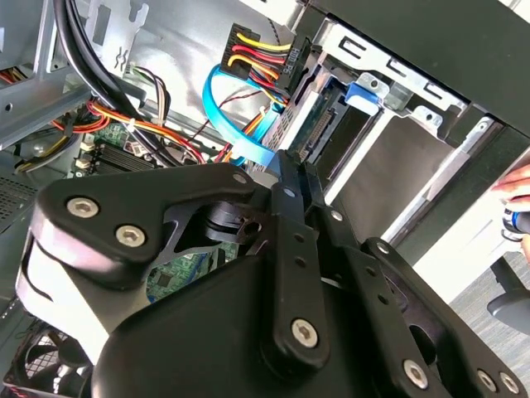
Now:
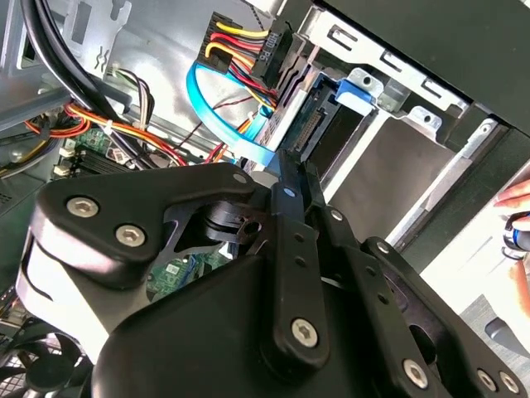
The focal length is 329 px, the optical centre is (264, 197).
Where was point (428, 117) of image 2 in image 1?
[430, 115]
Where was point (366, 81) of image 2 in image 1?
[373, 84]
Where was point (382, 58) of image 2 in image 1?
[388, 65]
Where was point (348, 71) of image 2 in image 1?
[357, 76]
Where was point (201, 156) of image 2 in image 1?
[214, 147]
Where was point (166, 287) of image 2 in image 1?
[182, 271]
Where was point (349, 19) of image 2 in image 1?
[357, 31]
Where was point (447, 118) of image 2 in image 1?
[447, 116]
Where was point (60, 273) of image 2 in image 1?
on the gripper
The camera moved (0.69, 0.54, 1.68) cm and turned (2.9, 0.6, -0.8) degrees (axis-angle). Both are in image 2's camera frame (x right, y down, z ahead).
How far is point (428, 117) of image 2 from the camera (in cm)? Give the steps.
Match in image 1: (430, 115)
Lens distortion: small
Corrected for the turn = (430, 115) rotated by (-2.9, -0.6, 0.8) degrees = (425, 135)
Parallax in y = 135 - 117 = 18 px
Pixels from centre = 135 - 197 = -62 px
Depth = (focal length * move down - pixels from centre * move ahead) / parallax = (329 * 0.54 - (-62) * 1.68) / 18 = (177.66 - (-104.16)) / 18 = 281.82 / 18 = 15.7 cm
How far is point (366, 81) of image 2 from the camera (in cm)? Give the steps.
Match in image 1: (373, 84)
Lens distortion: small
Corrected for the turn = (373, 84) rotated by (-2.9, -0.6, 0.8) degrees = (369, 104)
Parallax in y = 104 - 81 = 23 px
Pixels from centre = 104 - 197 = -93 px
Depth = (focal length * move down - pixels from centre * move ahead) / parallax = (329 * 0.54 - (-93) * 1.68) / 23 = (177.66 - (-156.24)) / 23 = 333.9 / 23 = 14.5 cm
